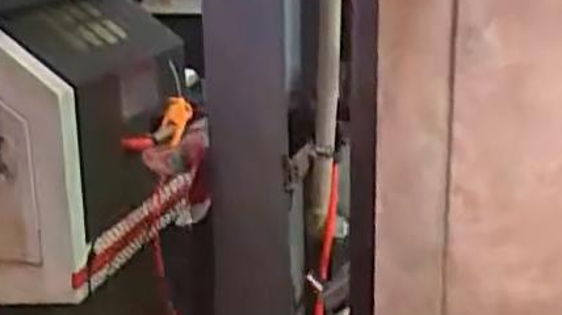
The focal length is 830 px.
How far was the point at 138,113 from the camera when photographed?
7.123 feet

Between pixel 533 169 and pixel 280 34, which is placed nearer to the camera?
pixel 533 169

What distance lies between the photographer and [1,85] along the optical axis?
175.9cm

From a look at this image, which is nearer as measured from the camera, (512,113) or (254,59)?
(512,113)

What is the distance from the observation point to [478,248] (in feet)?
1.039

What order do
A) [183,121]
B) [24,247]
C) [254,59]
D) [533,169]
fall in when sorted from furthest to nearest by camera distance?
[183,121], [24,247], [254,59], [533,169]

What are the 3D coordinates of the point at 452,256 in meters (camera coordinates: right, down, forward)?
(0.066, 0.038, 0.321)

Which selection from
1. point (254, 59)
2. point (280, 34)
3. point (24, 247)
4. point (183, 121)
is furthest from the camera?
point (183, 121)

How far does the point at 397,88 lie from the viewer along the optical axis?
32.1cm

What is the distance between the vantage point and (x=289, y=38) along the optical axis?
4.777ft

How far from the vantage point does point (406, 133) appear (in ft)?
1.058

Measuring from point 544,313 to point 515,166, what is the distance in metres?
0.058

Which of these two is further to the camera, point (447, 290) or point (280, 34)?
point (280, 34)

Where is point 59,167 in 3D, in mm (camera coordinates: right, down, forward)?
(-492, 22, 1846)

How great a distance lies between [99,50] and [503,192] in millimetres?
1908

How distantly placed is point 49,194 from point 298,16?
78.5 cm

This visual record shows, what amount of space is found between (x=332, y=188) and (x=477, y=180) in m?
0.756

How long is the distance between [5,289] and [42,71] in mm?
508

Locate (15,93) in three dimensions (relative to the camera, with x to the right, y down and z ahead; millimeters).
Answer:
(-568, -136, 1769)

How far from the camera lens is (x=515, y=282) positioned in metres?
0.316

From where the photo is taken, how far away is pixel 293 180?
1.079 metres

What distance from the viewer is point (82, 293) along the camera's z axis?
1.804 meters

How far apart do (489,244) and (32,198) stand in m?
1.651
